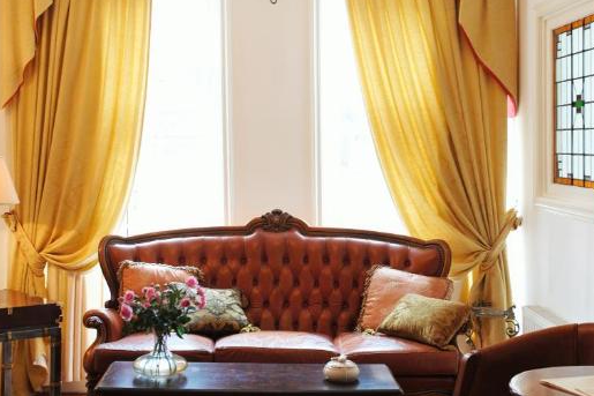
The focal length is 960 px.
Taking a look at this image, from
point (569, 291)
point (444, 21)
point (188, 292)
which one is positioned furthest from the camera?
point (444, 21)

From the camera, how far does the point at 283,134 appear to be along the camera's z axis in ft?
19.9

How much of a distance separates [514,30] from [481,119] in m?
0.59

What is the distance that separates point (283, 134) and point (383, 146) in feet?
2.08

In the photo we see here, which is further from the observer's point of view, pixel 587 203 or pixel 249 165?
pixel 249 165

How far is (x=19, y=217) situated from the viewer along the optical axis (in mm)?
5887

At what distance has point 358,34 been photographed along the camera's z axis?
5.96m

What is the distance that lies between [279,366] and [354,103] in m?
2.25

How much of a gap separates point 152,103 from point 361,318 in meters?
1.90

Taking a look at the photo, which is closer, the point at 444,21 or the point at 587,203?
the point at 587,203

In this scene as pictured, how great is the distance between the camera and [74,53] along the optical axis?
585 centimetres

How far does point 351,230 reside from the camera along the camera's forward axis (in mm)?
5895

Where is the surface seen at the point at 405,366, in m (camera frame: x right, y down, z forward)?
(0.55, 0.85, 4.89)

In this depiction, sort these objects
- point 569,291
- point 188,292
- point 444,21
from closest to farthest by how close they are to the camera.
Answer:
point 188,292 < point 569,291 < point 444,21

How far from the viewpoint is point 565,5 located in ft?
16.9

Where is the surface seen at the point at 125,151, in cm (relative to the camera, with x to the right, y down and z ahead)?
(-105, -28, 590)

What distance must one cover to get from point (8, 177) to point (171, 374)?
173 centimetres

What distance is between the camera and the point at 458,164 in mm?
5949

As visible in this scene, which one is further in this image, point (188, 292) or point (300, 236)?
point (300, 236)

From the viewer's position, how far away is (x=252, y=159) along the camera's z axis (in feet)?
19.9

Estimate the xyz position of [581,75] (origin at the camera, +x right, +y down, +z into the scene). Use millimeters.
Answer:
(1491, -640, 5027)

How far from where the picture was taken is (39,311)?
16.6 feet

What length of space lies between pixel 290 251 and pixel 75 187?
1360 millimetres
